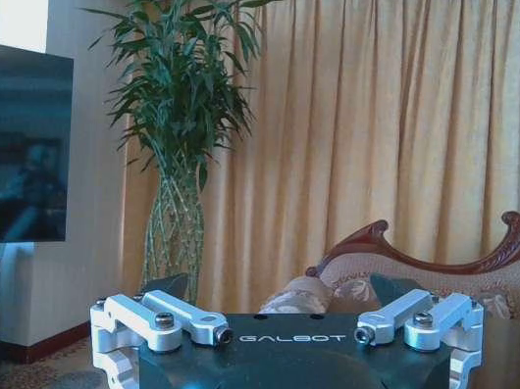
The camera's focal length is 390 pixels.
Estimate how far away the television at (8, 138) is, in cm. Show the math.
Physical size ≈ 94.1 cm
Opposite edges: (8, 47), (8, 242)
Size in the image = 242 - 47 = 195 px
Depth = focal length × physical size / size in the image = 390 × 94.1 / 195 = 188.2 cm
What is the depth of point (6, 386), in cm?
188.4
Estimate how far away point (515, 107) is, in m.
2.137
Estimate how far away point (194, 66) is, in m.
1.890
